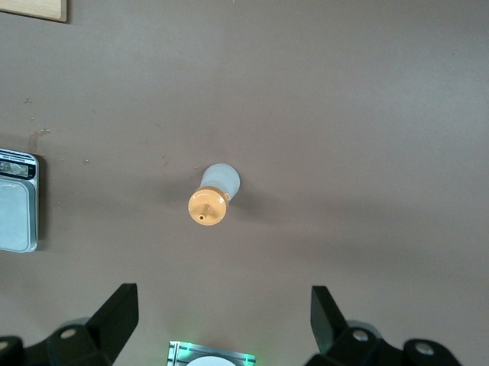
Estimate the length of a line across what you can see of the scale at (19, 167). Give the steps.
True size ≈ 19.6 cm
Opposite edges: (19, 152), (19, 252)
Size in pixels = 252 - 152 = 100 px
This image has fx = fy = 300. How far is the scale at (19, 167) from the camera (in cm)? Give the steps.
Depth = focal length × true size / size in pixels = 300 × 19.6 / 100 = 58.8 cm
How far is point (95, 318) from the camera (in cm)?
11.7
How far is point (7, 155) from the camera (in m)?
0.544
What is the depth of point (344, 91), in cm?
50.9
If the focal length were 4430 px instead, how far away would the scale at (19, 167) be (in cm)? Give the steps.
Depth = focal length × true size / size in pixels = 4430 × 19.6 / 100 = 868.3 cm
